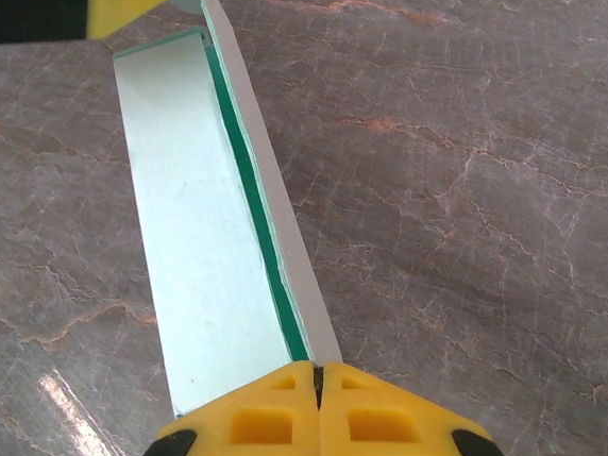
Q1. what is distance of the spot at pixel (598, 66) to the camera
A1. Roughly 27.4cm

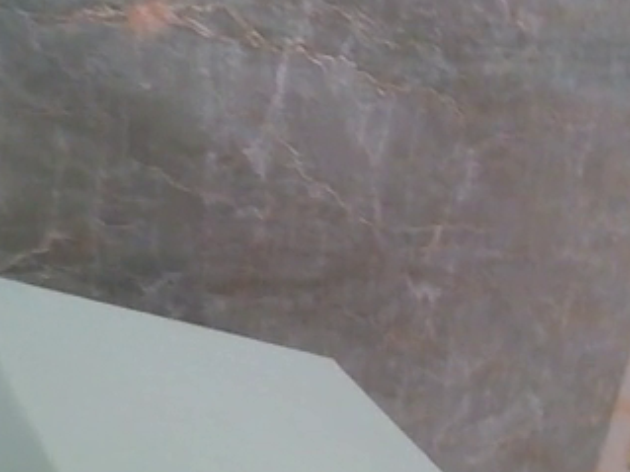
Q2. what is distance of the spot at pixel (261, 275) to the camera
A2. Roughly 29.2cm

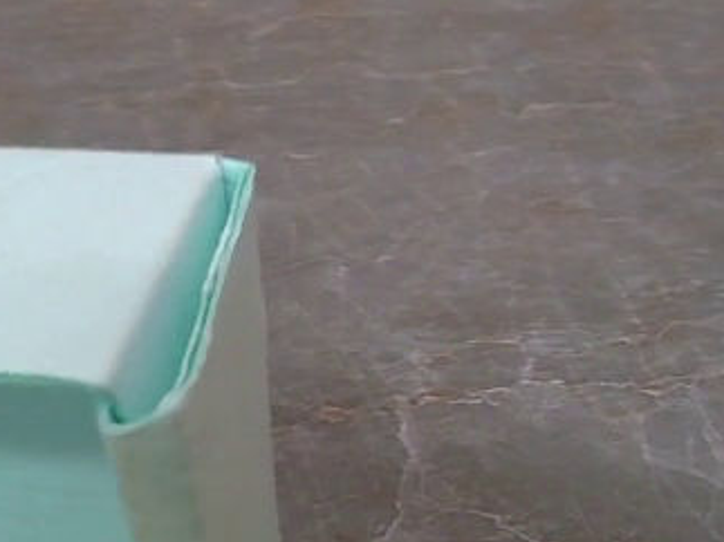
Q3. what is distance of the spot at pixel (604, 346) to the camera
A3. Roughly 22.8cm

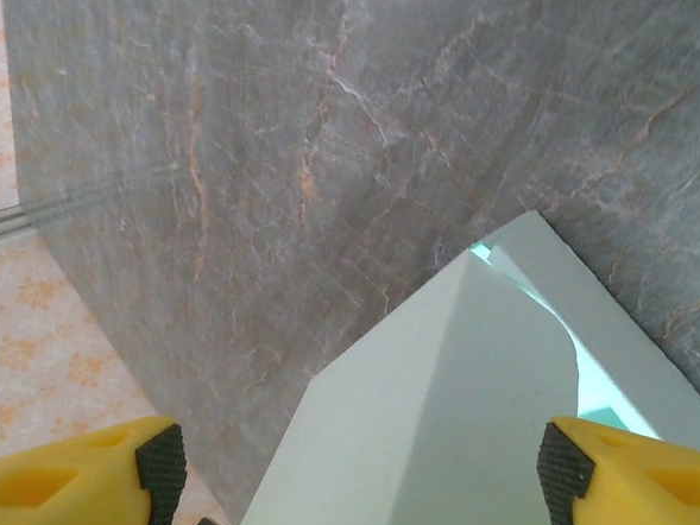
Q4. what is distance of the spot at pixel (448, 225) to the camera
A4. Roughly 20.5cm

